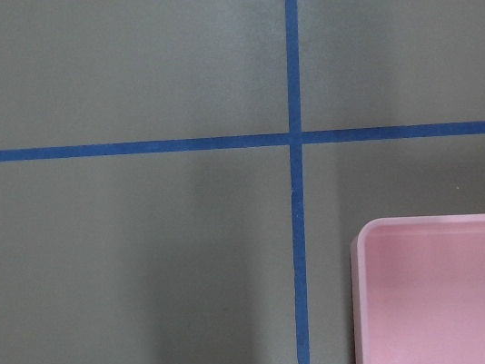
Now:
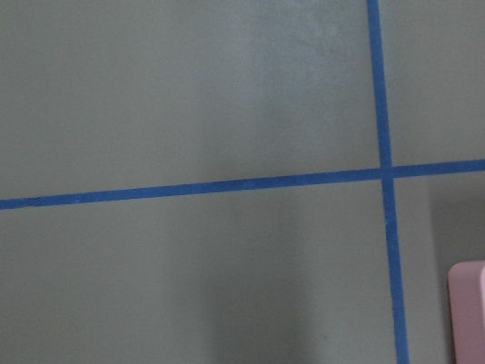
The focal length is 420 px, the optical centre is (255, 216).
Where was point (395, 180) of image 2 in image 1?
[303, 146]
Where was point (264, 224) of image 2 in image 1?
[169, 188]
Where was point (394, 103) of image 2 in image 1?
[306, 66]
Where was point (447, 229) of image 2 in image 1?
[352, 198]
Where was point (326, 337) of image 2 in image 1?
[227, 306]
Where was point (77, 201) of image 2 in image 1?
out of view
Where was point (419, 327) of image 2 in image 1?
[320, 297]
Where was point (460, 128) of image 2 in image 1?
[370, 95]
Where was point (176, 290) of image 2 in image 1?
[75, 256]
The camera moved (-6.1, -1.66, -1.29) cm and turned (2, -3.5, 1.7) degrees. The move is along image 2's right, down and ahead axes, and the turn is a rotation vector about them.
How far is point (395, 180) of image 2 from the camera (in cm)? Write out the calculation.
Match in image 1: (303, 146)
Lens distortion: small
With the camera's turn undone = (303, 146) rotated by (-2, 3.5, -1.7) degrees = (327, 159)
Parallax in x = 327 - 395 = -68 px
Pixels from centre = 327 - 255 = 72 px
Depth = (focal length * move right - pixels from centre * move ahead) / parallax = (420 * (-6.1) - 72 * (-1.29)) / (-68) = (-2562 - (-92.88)) / (-68) = -2469.12 / (-68) = 36.3 cm
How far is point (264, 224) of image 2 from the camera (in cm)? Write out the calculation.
Match in image 1: (169, 188)
Lens distortion: small
With the camera's turn undone = (169, 188) rotated by (-2, 3.5, -1.7) degrees = (195, 205)
Parallax in x = 195 - 264 = -69 px
Pixels from centre = 195 - 255 = -60 px
Depth = (focal length * move right - pixels from centre * move ahead) / parallax = (420 * (-6.1) - (-60) * (-1.29)) / (-69) = (-2562 - 77.4) / (-69) = -2639.4 / (-69) = 38.3 cm
